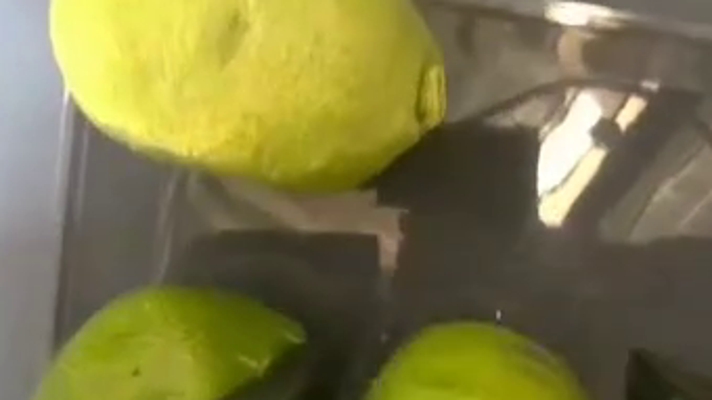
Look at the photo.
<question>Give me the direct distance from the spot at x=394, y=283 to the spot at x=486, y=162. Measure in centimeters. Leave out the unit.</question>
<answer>3.1</answer>
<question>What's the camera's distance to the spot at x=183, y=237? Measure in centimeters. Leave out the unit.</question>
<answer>14.3</answer>
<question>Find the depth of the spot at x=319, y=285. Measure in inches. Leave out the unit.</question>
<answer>5.5</answer>
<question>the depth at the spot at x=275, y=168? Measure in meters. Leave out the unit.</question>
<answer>0.096</answer>
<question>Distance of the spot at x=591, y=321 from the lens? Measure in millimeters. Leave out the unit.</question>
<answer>133</answer>
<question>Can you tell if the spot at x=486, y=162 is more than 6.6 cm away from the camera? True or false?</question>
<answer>True</answer>
